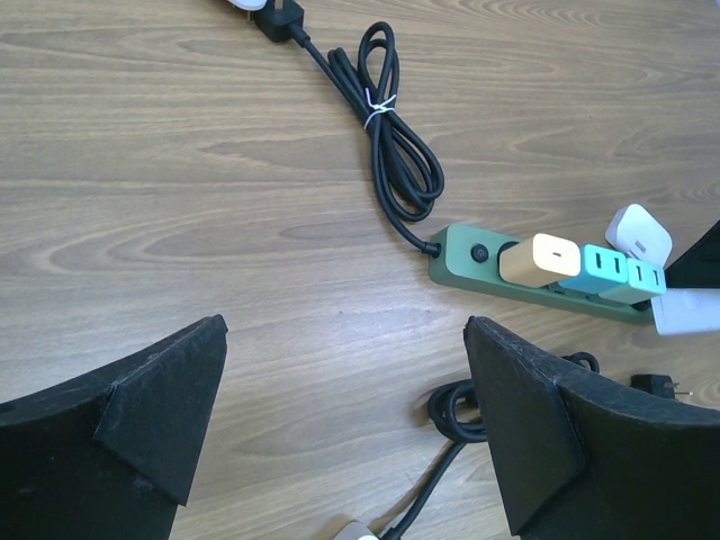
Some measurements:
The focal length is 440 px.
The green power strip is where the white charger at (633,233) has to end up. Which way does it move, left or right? Left.
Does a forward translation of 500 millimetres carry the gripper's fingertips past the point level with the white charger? Yes.
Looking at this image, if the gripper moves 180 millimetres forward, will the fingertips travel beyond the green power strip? Yes.
